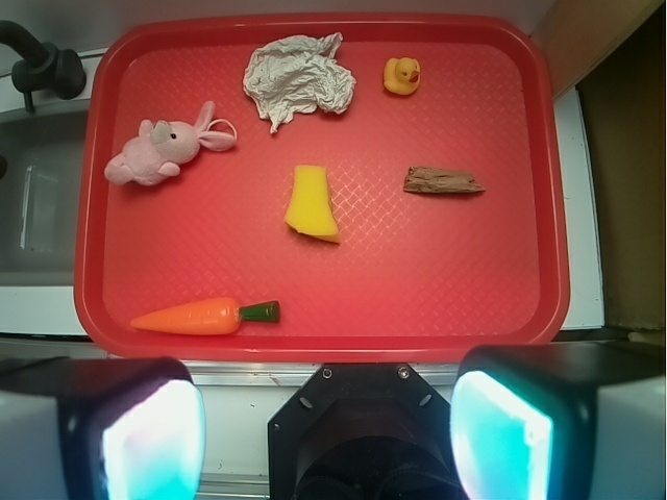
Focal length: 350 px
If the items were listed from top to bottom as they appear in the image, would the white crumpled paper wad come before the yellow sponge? Yes.
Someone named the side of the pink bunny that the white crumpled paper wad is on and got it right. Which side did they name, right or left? Right.
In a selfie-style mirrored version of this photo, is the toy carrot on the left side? No.
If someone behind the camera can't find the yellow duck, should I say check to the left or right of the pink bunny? Right.
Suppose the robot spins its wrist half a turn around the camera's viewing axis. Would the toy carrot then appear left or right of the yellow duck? Right.
